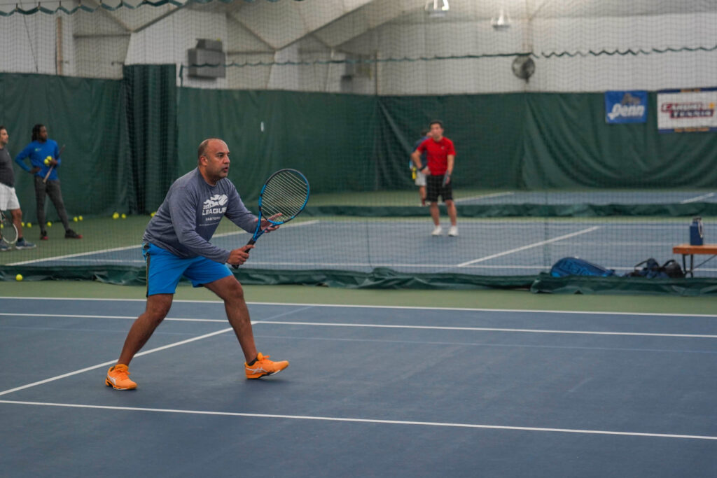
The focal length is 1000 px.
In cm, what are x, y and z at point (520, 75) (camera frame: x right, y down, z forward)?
(462, -467, 2853)

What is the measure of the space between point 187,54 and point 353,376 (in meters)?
18.3

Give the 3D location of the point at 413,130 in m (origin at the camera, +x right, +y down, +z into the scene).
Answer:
(1.56, -3.08, 28.36)

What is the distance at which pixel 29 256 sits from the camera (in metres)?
13.2

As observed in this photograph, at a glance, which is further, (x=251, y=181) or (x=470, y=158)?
(x=470, y=158)

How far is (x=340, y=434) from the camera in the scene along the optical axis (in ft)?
16.1

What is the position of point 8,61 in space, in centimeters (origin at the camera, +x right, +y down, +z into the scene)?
(-664, -338, 1900)

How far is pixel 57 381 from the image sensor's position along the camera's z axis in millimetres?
6141

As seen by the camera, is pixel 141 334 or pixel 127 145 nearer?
pixel 141 334

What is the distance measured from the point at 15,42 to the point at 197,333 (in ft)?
43.7

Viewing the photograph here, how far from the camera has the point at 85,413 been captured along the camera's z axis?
5.37m

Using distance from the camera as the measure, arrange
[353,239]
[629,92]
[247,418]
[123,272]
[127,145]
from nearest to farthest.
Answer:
[247,418], [123,272], [353,239], [127,145], [629,92]

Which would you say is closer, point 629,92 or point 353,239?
point 353,239

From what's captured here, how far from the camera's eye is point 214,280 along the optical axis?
6.04 metres

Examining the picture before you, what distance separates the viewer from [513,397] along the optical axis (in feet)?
18.4

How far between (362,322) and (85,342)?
2196mm

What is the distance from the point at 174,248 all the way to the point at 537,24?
23.7 metres

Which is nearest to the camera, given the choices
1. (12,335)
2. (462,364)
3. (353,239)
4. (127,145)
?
(462,364)

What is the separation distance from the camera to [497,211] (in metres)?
17.0

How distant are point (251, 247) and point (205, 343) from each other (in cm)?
210

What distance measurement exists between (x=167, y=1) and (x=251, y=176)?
37.9 ft

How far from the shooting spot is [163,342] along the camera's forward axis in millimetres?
7344

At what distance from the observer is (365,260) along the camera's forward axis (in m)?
12.4
